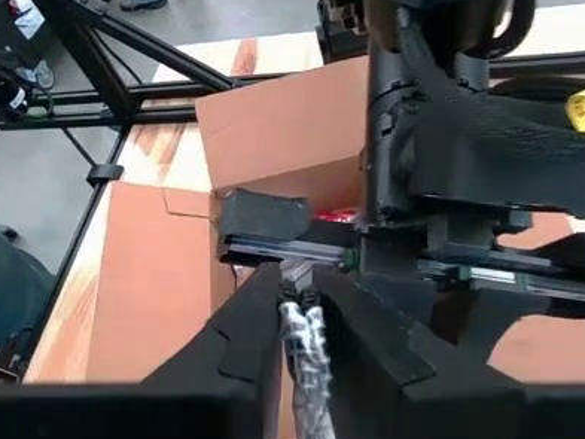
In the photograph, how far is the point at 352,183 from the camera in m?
0.530

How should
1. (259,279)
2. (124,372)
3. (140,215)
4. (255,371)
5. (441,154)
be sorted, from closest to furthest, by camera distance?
(255,371), (259,279), (441,154), (124,372), (140,215)

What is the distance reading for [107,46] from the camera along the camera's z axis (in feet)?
2.196

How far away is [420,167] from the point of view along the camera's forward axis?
0.180 metres

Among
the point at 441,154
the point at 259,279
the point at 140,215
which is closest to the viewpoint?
the point at 259,279

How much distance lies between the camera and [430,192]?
176 mm

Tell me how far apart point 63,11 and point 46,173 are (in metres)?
1.679

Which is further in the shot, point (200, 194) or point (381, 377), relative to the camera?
point (200, 194)

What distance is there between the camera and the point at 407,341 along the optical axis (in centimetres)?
7.1

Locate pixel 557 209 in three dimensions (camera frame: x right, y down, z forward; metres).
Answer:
(0.088, -0.004, 0.169)

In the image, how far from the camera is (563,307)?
0.204 m

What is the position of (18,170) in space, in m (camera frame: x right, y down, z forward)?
(-1.260, -0.225, 2.112)

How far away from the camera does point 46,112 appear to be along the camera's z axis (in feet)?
2.715

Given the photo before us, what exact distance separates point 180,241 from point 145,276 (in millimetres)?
53

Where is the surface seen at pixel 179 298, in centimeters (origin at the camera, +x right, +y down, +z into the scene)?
(-10.5, 7.2, 44.0)

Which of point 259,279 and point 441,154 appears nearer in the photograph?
point 259,279

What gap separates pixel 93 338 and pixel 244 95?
0.937 ft

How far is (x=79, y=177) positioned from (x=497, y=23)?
2.046 metres

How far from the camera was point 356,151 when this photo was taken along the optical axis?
49.2 centimetres

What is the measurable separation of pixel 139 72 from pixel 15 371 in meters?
0.522

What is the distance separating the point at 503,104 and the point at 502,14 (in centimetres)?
5.7

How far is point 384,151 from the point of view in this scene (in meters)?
0.209

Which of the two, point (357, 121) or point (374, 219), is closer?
point (374, 219)
